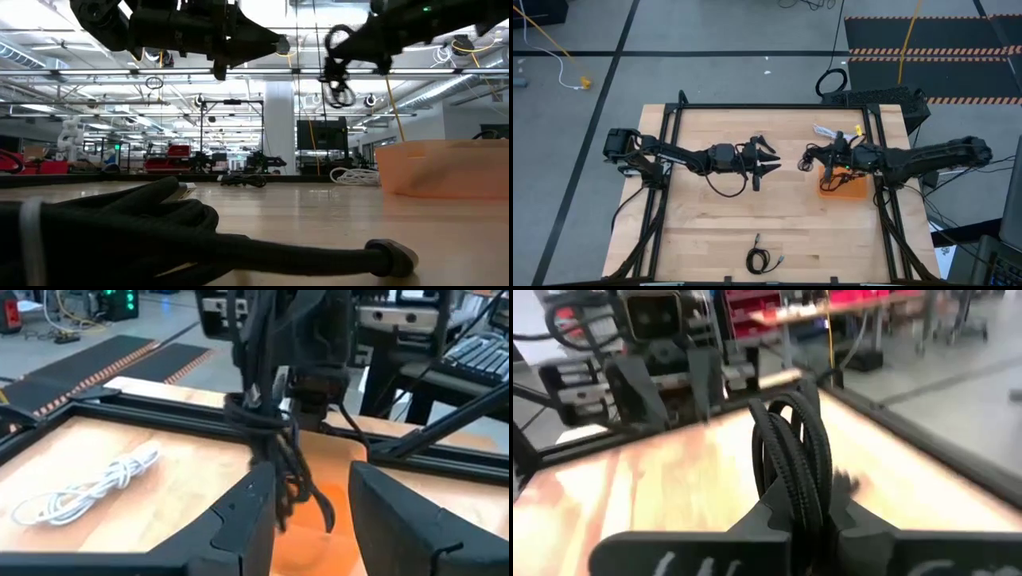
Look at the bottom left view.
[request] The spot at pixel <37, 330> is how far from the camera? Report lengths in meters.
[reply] 3.608 meters
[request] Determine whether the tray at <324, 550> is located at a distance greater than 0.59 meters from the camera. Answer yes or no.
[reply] no
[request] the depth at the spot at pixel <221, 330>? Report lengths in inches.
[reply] 11.5 inches
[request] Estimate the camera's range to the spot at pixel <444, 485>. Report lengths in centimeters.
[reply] 50.9 centimeters
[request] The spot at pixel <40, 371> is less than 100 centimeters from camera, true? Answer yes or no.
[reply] no
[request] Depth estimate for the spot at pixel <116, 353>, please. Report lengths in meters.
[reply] 3.275 meters
